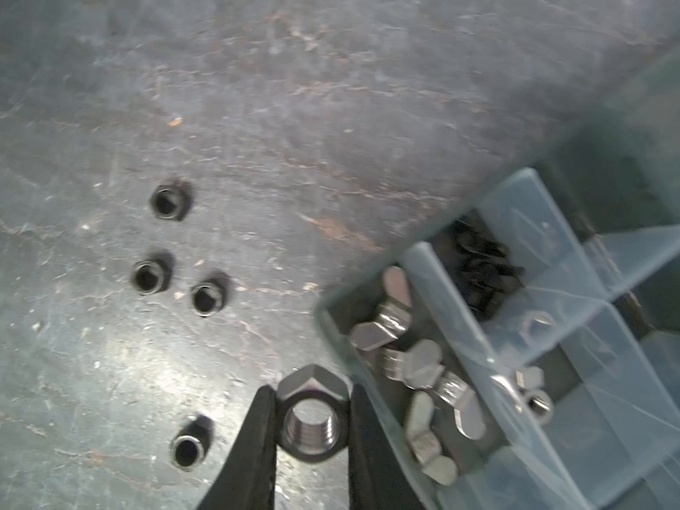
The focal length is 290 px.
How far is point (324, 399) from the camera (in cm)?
8.3
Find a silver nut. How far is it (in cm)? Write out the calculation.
Position in the image: (310, 378)
Edges: (279, 382), (345, 383)
Apparent size = √((345 - 279)² + (383 - 382)²) = 66 px
Actual size ≈ 2.1 cm
Depth = focal length · actual size / apparent size = 290 · 2.1 / 66 = 9.2 cm
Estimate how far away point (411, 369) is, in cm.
17.7
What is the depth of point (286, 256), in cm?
19.6
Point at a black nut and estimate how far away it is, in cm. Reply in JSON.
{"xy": [168, 199], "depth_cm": 19.2}
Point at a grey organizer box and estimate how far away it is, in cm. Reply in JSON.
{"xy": [619, 452], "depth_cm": 15.0}
